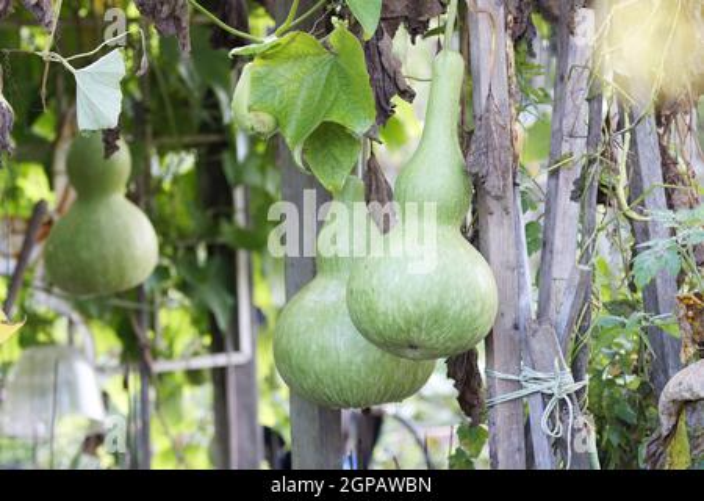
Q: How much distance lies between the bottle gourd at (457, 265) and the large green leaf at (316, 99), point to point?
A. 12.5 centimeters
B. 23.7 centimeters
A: B. 23.7 centimeters
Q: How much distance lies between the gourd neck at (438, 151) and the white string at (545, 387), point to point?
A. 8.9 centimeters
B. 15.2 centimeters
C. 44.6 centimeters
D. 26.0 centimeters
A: D. 26.0 centimeters
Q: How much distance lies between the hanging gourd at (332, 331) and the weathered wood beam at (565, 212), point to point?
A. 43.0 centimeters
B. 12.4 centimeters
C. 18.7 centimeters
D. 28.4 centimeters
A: D. 28.4 centimeters
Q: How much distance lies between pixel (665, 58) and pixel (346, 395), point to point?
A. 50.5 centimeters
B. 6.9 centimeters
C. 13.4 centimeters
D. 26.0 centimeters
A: A. 50.5 centimeters
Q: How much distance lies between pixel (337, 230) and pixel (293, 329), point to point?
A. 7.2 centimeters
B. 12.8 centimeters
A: B. 12.8 centimeters
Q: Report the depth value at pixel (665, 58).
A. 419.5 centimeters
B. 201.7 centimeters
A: B. 201.7 centimeters
